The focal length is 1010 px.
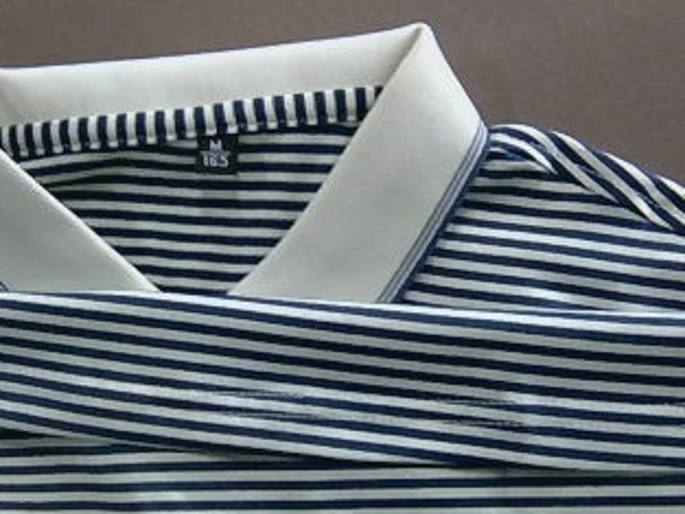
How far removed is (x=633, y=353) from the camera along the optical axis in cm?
31.8

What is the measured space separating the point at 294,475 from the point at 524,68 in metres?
0.156

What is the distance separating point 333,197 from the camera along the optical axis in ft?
1.100

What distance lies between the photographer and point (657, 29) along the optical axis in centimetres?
34.8

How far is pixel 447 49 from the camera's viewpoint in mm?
352

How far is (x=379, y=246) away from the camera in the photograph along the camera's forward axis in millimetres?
334

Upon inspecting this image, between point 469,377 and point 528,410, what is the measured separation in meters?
0.021

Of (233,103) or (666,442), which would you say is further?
(233,103)

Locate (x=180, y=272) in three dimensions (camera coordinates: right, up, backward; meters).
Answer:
(-0.055, -0.005, -0.344)

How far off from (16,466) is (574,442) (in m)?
0.183

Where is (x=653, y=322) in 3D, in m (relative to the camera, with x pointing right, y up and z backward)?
(0.096, -0.021, -0.318)

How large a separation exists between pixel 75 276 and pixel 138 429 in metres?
0.056

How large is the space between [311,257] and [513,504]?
102 millimetres

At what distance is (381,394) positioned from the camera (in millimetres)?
323

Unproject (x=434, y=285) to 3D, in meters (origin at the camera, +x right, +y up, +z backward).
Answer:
(0.030, -0.010, -0.336)

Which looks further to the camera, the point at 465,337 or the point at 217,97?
the point at 217,97

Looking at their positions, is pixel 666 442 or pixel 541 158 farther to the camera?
pixel 541 158

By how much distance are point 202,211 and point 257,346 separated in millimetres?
54

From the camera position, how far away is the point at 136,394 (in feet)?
1.065

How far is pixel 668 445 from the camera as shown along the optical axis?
0.314 meters

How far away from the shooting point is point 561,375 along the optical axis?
12.56 inches
